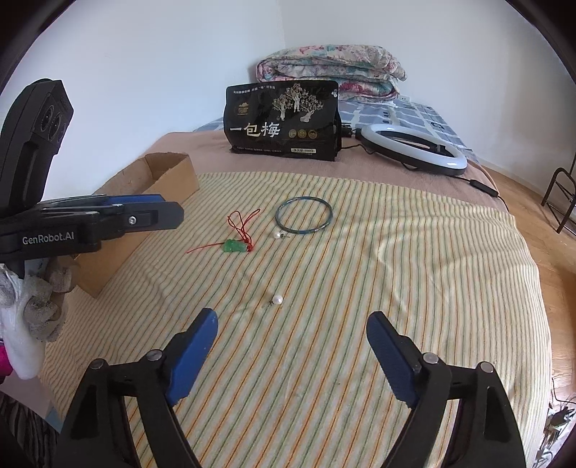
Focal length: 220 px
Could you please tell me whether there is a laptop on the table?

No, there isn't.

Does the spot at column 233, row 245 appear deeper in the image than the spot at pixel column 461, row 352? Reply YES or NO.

YES

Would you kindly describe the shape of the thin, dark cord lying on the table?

It forms a rounded loop.

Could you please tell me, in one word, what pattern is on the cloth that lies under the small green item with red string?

Stripes

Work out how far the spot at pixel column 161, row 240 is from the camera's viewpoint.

The spot at pixel column 161, row 240 lies at roughly 0.263 metres from the camera.

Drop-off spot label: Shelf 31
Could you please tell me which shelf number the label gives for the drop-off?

Shelf 31

